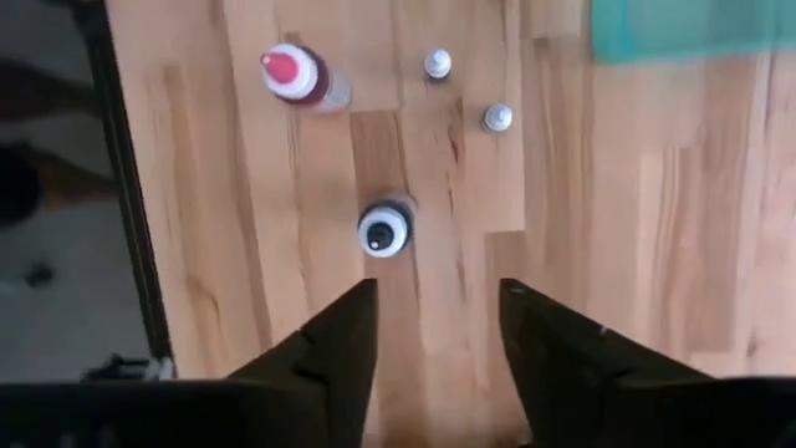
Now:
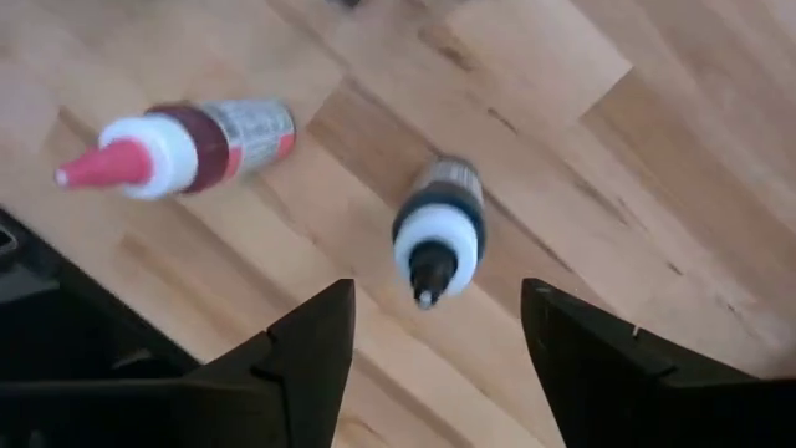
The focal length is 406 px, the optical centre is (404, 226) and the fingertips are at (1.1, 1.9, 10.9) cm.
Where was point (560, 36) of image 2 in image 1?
[507, 186]
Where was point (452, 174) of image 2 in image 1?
[409, 206]
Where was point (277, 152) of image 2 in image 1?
[330, 113]
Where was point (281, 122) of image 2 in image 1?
[344, 100]
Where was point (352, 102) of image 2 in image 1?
[387, 124]
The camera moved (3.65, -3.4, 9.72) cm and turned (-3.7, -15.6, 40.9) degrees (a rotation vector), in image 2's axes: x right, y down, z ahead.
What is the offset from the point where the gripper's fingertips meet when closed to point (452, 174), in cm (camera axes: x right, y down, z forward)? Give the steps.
Same point in image 1: (409, 206)
Lens distortion: small
Without the rotation = (409, 206) rotated by (3.7, 15.6, -40.9) degrees = (489, 143)
Parallax in x = 489 - 452 = 37 px
Pixels from centre = 489 - 404 = 85 px
Depth = (focal length * move right - pixels from centre * move ahead) / parallax = (406 * 3.65 - 85 * 9.72) / 37 = (1481.9 - 826.2) / 37 = 655.7 / 37 = 17.7 cm
Right of the camera = (x - centre x) * depth / focal length = (452 - 404) * 17.7 / 406 = 2.1 cm
Down from the camera = (y - centre y) * depth / focal length = (174 - 226) * 17.7 / 406 = -2.3 cm
Offset = (right, down, depth) - fingertips = (2.1, -2.3, 17.7) - (1.1, 1.9, 10.9) = (1.0, -4.2, 6.8) cm
Between the fingers? no
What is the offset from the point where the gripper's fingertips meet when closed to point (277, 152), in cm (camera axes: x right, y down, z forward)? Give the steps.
Same point in image 1: (330, 113)
Lens distortion: small
Without the rotation = (330, 113) rotated by (3.7, 15.6, -40.9) degrees = (368, 129)
Parallax in x = 368 - 277 = 91 px
Pixels from centre = 368 - 404 = -36 px
Depth = (focal length * move right - pixels from centre * move ahead) / parallax = (406 * 3.65 - (-36) * 9.72) / 91 = (1481.9 - (-349.92)) / 91 = 1831.82 / 91 = 20.1 cm
Right of the camera = (x - centre x) * depth / focal length = (277 - 404) * 20.1 / 406 = -6.3 cm
Down from the camera = (y - centre y) * depth / focal length = (152 - 226) * 20.1 / 406 = -3.7 cm
Offset = (right, down, depth) - fingertips = (-6.3, -3.7, 20.1) - (1.1, 1.9, 10.9) = (-7.4, -5.6, 9.2) cm
Between the fingers? no
